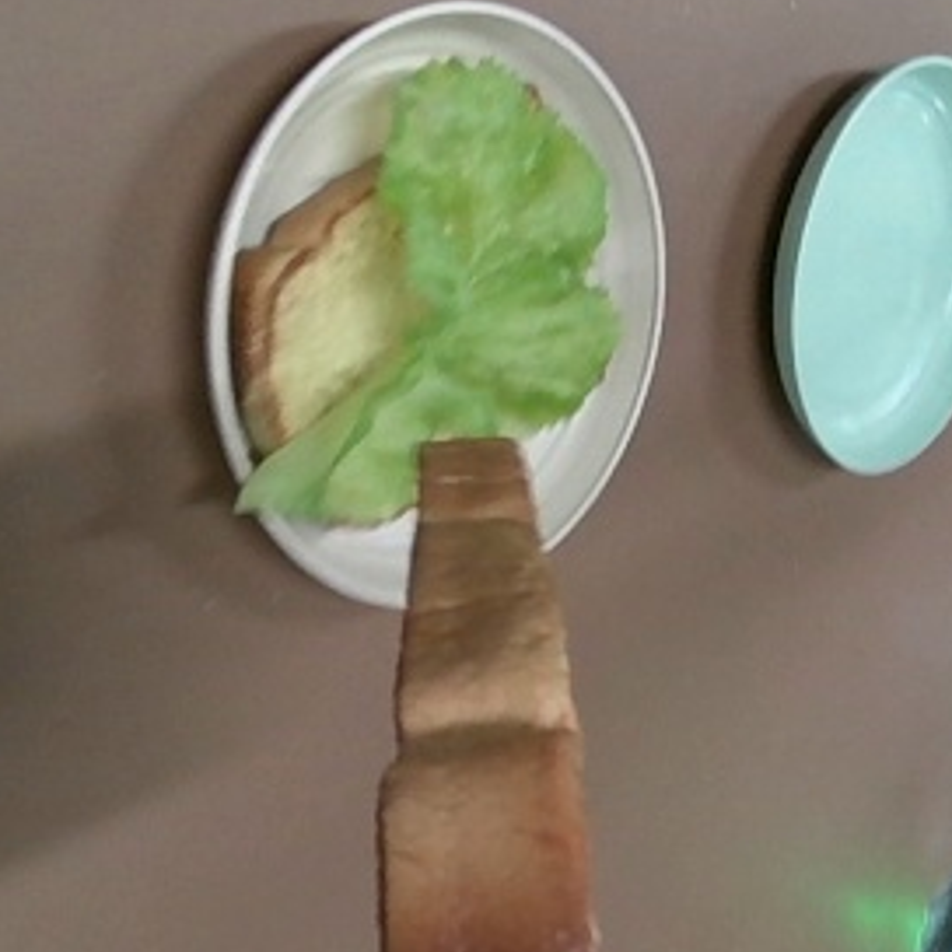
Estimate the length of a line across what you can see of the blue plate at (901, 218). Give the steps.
True span: about 19.9 cm
Edge pixels: (857, 471), (926, 57)
Apparent span = sqrt((926 - 857)^2 + (471 - 57)^2) = 420 px
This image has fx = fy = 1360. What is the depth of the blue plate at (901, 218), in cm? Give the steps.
Distance = focal length * true span / apparent span = 1360 * 19.9 / 420 = 64.4 cm
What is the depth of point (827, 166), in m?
0.593
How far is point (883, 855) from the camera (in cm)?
88.5
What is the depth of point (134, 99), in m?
0.375
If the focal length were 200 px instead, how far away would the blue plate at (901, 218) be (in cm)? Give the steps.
Distance = focal length * true span / apparent span = 200 * 19.9 / 420 = 9.5 cm
